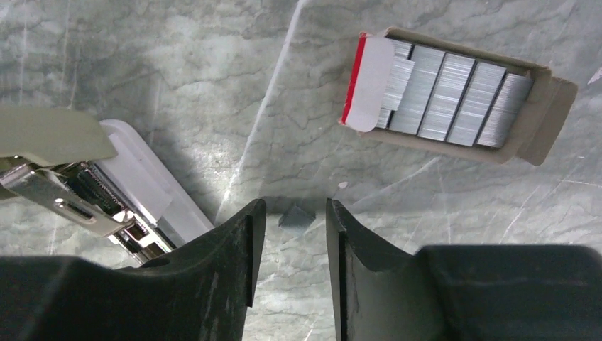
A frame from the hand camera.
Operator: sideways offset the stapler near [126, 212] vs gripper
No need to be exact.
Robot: I'd say 6 centimetres to the left.
